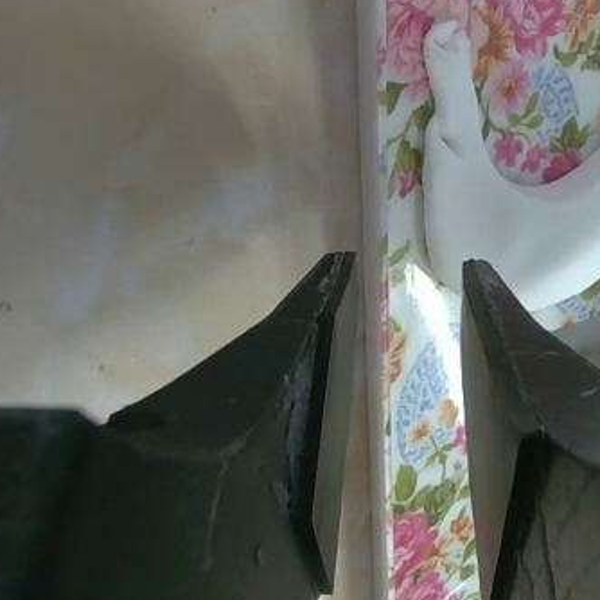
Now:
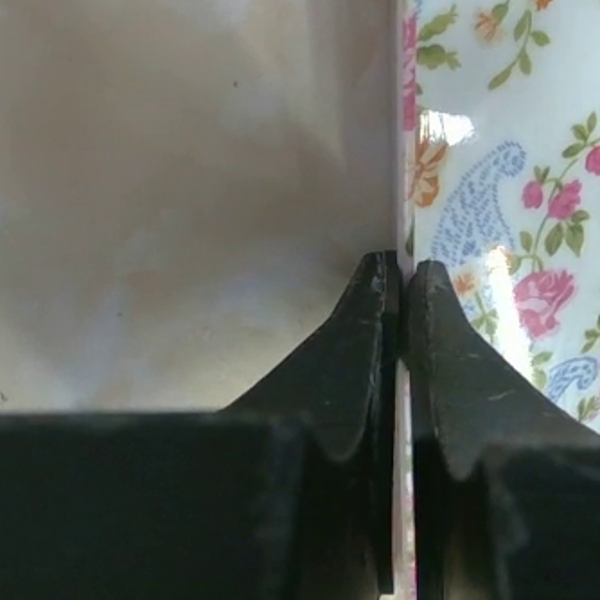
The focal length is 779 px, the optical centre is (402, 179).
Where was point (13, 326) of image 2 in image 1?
[18, 236]
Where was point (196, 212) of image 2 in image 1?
[181, 130]
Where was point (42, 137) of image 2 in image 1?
[44, 53]
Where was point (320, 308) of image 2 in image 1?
[292, 226]
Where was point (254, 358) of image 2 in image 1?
[234, 274]
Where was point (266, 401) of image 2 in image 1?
on the gripper
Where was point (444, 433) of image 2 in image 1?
on the gripper
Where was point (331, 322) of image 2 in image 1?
on the gripper
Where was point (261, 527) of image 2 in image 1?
on the gripper
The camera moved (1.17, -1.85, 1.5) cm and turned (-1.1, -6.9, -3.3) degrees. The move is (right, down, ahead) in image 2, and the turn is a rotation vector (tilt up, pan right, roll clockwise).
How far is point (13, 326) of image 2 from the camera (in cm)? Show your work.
In image 1: (18, 236)
Lens distortion: small
With the camera's turn undone = (18, 236) rotated by (1.1, 6.9, 3.3) degrees = (127, 200)
Shift in y = 200 - 326 = -126 px
Pixels from centre = 200 - 179 = 21 px
Depth = (focal length · move down - pixels from centre · move ahead) / shift = (779 · (-1.85) - 21 · 1.5) / (-126) = (-1441.15 - 31.5) / (-126) = -1472.65 / (-126) = 11.7 cm
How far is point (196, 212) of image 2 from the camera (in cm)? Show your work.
In image 1: (181, 130)
Lens distortion: small
With the camera's turn undone = (181, 130) rotated by (1.1, 6.9, 3.3) degrees = (283, 107)
Shift in y = 107 - 212 = -105 px
Pixels from centre = 107 - 179 = -72 px
Depth = (focal length · move down - pixels from centre · move ahead) / shift = (779 · (-1.85) - (-72) · 1.5) / (-105) = (-1441.15 - (-108)) / (-105) = -1333.15 / (-105) = 12.7 cm
